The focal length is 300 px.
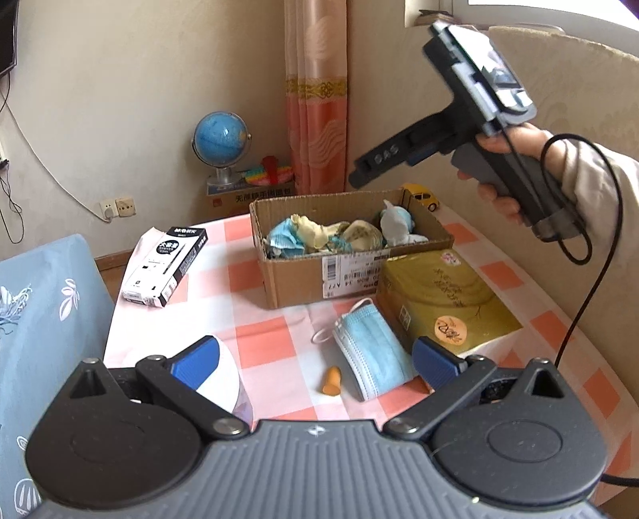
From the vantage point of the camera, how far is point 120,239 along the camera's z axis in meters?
1.192

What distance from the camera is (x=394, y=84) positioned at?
0.590 metres

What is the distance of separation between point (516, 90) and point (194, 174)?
1240 millimetres

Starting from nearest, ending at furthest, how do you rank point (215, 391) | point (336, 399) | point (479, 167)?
point (215, 391), point (479, 167), point (336, 399)

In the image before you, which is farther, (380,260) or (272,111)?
(272,111)

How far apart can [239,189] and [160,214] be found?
1.508 feet

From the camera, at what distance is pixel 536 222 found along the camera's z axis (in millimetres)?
189

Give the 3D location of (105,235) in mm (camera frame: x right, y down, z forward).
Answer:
(-1001, -155, 1150)

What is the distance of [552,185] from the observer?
16.4 cm

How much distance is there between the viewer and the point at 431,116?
18.9 centimetres

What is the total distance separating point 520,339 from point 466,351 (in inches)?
5.44

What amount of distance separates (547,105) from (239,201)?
99.6 centimetres

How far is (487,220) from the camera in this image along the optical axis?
1.470 ft

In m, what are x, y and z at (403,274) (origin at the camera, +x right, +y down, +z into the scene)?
(0.086, 0.005, 0.284)

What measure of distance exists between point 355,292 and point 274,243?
4.22 inches

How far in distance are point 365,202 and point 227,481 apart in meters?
0.410

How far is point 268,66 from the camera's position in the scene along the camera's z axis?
0.994m

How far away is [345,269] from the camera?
1.024 feet

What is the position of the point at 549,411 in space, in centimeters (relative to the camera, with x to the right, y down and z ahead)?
(5.6, 3.4, 4.8)

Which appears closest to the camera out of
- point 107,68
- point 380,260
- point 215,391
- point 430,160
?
point 215,391

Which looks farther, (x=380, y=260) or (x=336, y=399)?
(x=380, y=260)

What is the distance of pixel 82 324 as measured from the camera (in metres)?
0.597

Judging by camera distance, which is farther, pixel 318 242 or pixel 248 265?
pixel 248 265
